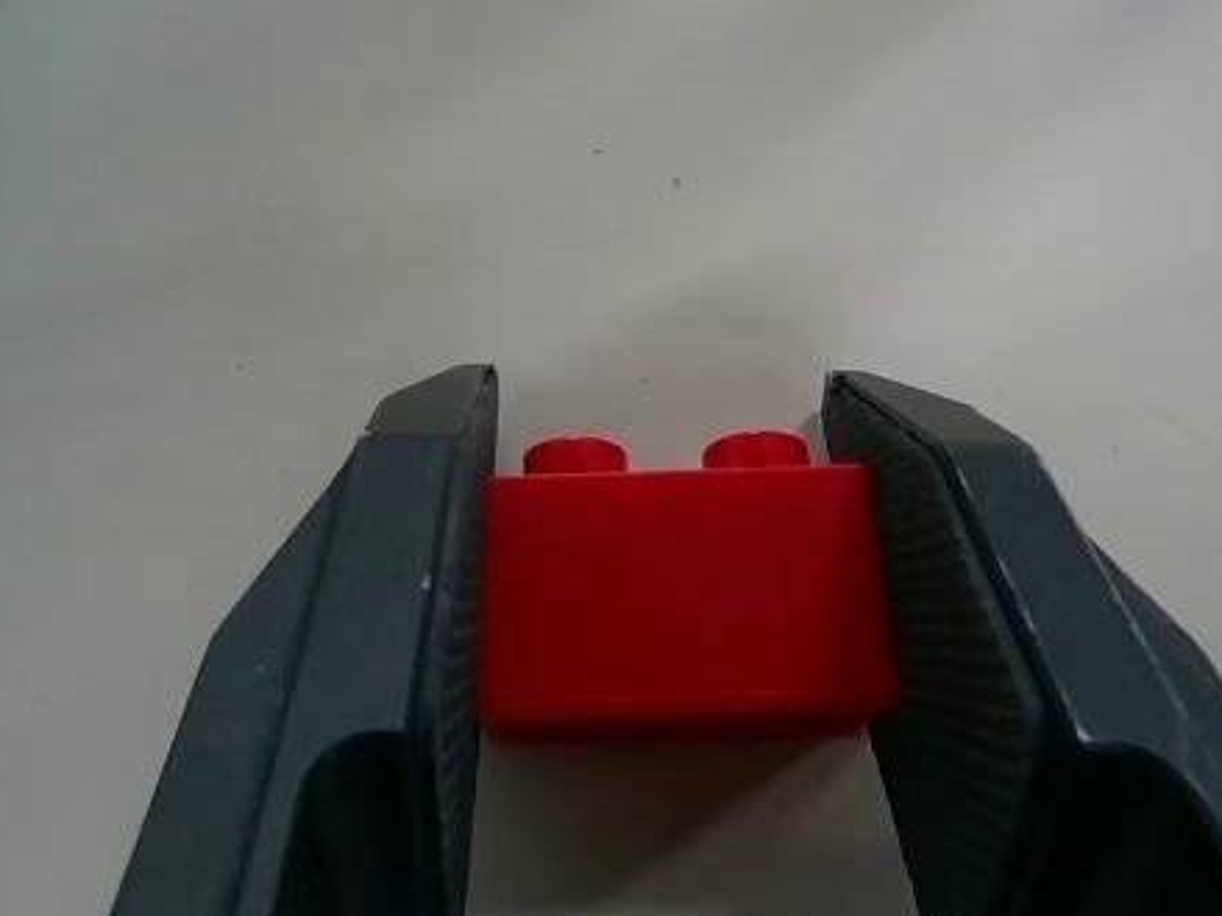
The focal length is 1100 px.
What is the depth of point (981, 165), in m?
0.113
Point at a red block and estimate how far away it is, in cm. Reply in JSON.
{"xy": [688, 591], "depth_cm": 8.8}
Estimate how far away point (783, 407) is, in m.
0.097
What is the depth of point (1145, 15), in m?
0.120
